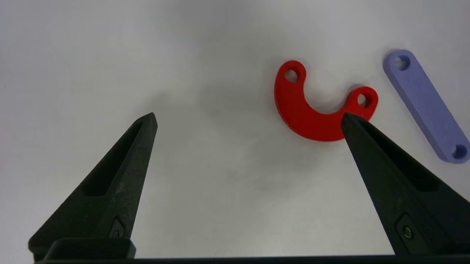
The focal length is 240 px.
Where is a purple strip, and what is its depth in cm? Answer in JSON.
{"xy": [426, 106], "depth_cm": 15.4}
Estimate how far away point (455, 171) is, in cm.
16.4
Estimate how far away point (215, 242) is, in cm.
16.5
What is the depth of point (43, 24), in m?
0.158
